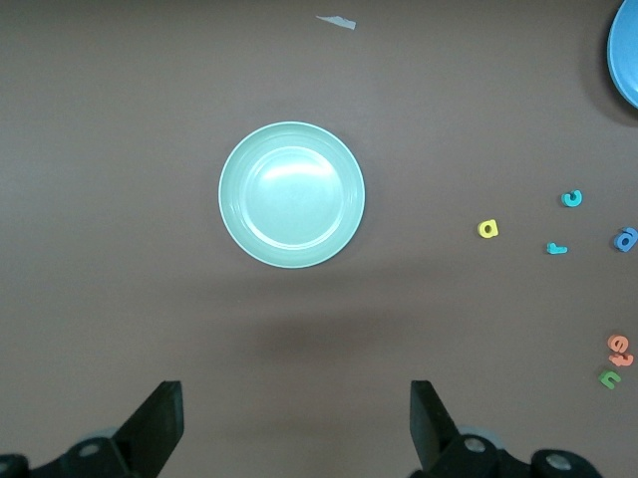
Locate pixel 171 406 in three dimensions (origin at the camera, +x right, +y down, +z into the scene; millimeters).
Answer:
(-55, 59, 140)

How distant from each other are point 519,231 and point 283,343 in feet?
1.246

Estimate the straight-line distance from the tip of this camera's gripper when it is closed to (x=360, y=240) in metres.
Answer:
0.401

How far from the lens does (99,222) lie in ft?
1.804

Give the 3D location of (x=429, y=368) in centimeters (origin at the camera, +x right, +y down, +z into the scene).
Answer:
(16.0, 18.8, 57.6)

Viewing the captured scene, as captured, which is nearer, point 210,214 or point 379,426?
point 210,214

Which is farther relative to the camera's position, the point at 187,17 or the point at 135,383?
the point at 135,383

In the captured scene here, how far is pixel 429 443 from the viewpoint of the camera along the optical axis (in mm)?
124

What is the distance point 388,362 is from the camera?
1.886 ft

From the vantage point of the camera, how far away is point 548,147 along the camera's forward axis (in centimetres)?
54.1

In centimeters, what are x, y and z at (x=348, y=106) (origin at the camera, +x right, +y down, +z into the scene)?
(3.6, -19.0, 53.4)

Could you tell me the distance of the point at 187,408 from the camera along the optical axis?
1.908 feet

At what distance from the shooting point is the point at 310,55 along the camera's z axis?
526 mm

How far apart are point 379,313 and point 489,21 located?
0.433 m

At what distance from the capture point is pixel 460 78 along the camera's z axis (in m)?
0.530

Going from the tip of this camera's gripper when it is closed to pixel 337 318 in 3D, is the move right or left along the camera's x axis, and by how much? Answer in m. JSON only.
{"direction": "right", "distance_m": 0.033}

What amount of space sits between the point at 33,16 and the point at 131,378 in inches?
20.62

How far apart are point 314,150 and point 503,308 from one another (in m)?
0.359

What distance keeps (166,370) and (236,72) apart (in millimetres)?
444

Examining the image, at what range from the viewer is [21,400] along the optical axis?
579 millimetres

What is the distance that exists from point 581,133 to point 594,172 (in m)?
0.059

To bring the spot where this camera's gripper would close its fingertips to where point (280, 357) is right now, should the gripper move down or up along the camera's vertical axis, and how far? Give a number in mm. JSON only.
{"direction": "down", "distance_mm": 107}

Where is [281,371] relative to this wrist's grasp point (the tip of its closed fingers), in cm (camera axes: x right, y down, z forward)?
(-5.0, 13.0, 41.2)

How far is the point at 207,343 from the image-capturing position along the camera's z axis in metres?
0.570
